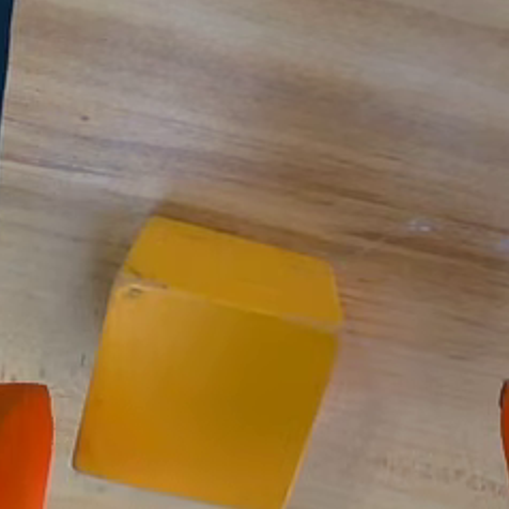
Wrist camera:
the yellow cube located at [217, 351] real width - 3.8 centimetres
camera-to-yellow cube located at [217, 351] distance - 13.8 centimetres
